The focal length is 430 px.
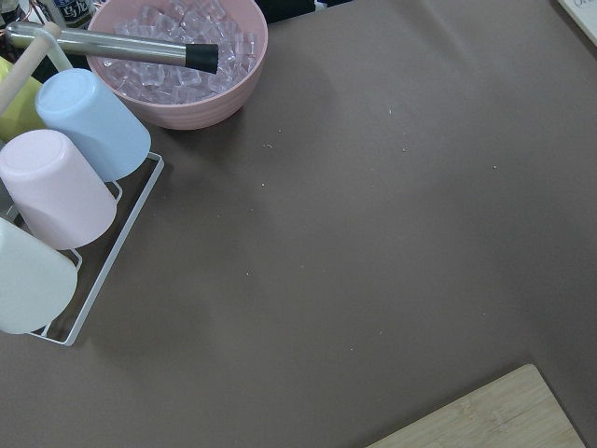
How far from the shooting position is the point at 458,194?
1.675 ft

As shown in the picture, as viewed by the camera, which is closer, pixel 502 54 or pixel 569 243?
pixel 569 243

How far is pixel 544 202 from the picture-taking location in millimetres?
511

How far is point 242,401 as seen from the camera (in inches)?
16.22

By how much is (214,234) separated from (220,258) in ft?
0.09

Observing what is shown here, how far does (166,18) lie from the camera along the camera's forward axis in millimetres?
519

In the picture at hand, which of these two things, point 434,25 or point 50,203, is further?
point 434,25

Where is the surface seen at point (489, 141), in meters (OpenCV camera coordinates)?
(0.238, -0.106, 0.542)

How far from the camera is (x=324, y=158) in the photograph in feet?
1.72

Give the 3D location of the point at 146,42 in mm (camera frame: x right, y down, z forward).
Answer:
(-160, -194, 457)

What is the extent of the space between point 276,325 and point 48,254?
0.708 ft

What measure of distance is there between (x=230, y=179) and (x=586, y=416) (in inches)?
17.30

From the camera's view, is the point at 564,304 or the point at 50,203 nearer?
the point at 50,203

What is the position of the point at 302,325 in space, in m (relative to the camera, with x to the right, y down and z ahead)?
(0.004, 0.101, 0.443)

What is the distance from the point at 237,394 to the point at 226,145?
0.28m

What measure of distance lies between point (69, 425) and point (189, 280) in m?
0.17

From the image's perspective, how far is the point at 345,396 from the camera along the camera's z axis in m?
0.42

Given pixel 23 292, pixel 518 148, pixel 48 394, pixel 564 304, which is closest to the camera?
pixel 23 292

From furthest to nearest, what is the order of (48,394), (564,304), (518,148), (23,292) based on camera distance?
(518,148) → (564,304) → (48,394) → (23,292)

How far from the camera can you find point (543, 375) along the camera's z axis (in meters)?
0.43

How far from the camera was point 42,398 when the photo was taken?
40.7 centimetres

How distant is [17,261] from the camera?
0.31 metres
